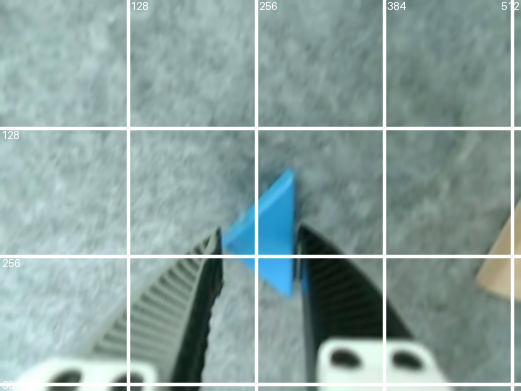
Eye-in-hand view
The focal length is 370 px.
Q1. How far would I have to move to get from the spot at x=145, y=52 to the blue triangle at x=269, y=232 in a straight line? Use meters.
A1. 0.069

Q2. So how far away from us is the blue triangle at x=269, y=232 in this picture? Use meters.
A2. 0.124

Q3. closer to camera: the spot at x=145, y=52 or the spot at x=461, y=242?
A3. spot at x=145, y=52

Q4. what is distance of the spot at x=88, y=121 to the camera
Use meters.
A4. 0.122

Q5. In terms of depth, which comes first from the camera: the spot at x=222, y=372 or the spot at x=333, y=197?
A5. spot at x=333, y=197

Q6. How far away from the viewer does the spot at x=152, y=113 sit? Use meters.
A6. 0.121

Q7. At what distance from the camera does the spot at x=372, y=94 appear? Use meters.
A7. 0.121

